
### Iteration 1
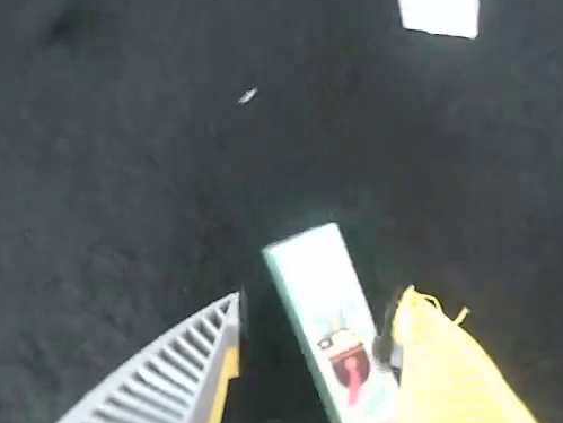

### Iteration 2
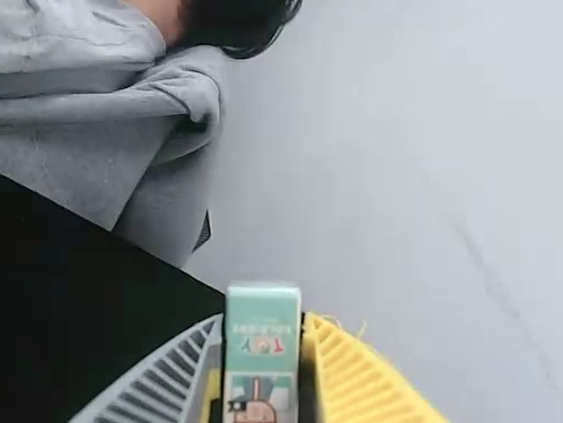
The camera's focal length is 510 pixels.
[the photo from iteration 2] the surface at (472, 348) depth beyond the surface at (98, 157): 284 mm
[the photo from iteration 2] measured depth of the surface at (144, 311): 490 mm
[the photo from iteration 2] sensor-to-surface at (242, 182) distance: 1344 mm
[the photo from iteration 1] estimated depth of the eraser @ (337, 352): 128 mm
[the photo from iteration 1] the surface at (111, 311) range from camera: 131 mm
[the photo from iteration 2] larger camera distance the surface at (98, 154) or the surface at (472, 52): The surface at (472, 52)
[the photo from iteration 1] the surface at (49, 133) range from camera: 130 mm
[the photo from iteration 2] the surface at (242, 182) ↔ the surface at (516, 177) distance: 692 mm
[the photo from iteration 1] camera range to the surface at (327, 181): 141 mm
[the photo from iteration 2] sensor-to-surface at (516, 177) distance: 864 mm
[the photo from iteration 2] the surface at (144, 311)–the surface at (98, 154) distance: 166 mm
